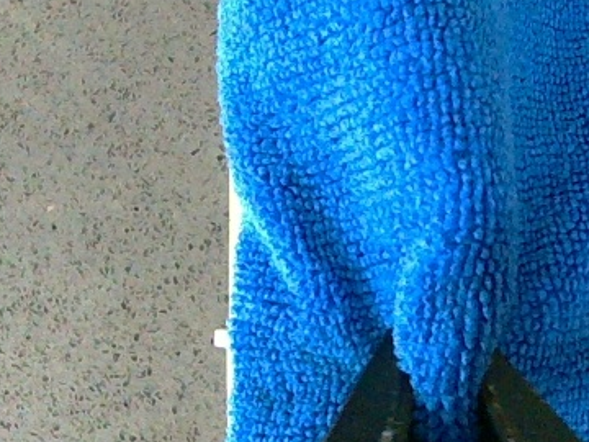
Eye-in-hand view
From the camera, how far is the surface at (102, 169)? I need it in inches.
11.3
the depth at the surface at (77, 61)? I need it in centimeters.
29.9
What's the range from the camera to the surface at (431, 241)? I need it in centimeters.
8.7
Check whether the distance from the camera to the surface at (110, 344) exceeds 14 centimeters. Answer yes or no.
yes
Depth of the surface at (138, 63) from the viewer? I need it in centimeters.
29.3
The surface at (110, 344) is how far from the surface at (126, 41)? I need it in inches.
5.1
